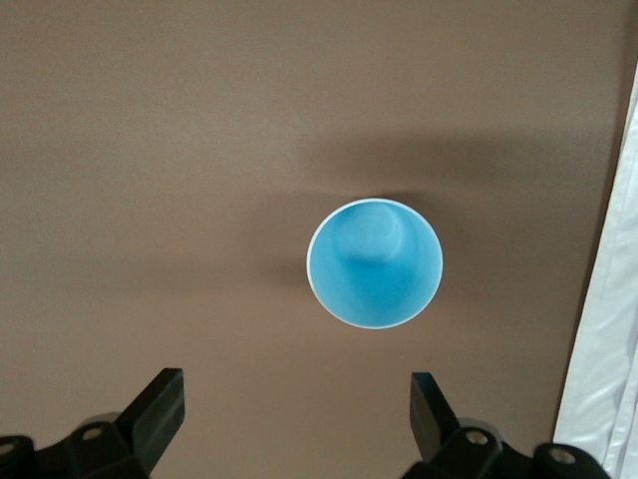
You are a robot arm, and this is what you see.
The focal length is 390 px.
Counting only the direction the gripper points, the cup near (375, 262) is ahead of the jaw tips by 14.0 centimetres.
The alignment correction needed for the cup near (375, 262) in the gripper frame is 5.1 centimetres to the right and 3.5 centimetres up.
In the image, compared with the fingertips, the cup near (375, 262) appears higher.
